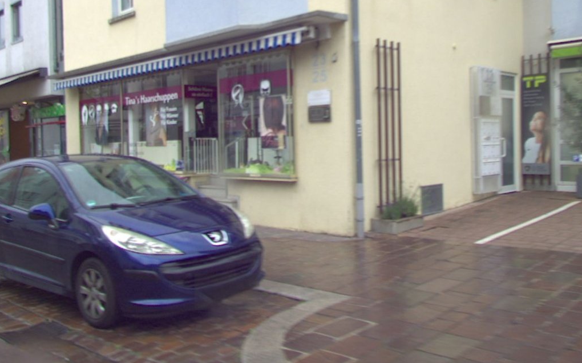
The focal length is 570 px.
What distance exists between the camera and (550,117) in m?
12.3

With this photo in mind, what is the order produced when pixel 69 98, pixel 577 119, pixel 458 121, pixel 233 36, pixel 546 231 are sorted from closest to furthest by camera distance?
pixel 546 231 < pixel 233 36 < pixel 458 121 < pixel 577 119 < pixel 69 98

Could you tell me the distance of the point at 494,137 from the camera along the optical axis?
37.1 feet

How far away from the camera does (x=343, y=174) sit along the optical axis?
862 centimetres

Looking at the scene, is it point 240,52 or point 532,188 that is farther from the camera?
point 532,188

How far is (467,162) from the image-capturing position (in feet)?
35.8

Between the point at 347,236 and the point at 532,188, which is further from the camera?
the point at 532,188

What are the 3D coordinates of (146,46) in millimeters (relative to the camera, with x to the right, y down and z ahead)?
(-3149, -2873, 12240)

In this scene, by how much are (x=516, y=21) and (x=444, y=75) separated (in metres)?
3.35

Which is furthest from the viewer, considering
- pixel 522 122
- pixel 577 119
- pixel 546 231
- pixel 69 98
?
pixel 69 98

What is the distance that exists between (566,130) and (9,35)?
16343mm

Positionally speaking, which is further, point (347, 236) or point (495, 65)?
point (495, 65)

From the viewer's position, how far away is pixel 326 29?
861 centimetres

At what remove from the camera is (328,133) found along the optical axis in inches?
346

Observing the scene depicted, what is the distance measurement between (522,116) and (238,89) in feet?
21.8

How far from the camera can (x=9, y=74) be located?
59.1ft

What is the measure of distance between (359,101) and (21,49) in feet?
43.0

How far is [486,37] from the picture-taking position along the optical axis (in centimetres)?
1137

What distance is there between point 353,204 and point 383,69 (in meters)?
2.11

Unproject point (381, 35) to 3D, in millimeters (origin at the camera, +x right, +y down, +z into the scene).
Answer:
(1436, -2256, 8942)

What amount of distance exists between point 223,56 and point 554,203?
6.67 m

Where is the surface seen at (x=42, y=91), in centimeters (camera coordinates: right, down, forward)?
(-715, -252, 1617)

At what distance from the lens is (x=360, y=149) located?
338 inches
